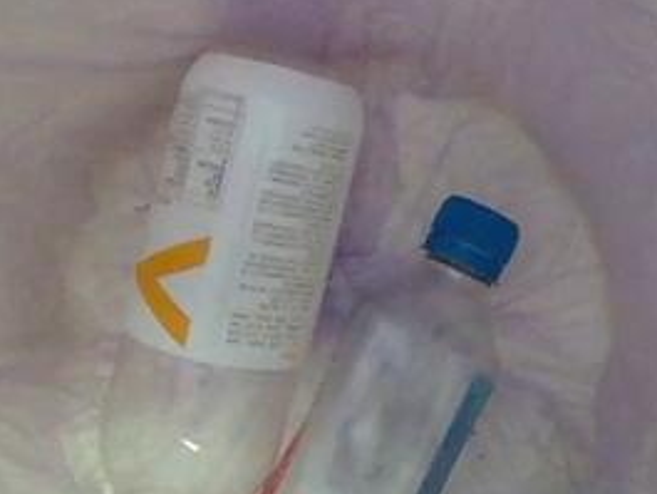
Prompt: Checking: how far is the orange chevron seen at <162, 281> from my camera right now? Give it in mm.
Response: Depth: 327 mm.

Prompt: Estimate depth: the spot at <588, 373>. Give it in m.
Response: It's about 0.376 m away.

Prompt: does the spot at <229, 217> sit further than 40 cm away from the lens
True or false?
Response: False.

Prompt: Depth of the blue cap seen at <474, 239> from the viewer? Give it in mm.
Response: Its depth is about 341 mm.

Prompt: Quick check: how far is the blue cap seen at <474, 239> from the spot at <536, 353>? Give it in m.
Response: I get 0.063 m.

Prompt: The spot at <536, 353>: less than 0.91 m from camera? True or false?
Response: True.

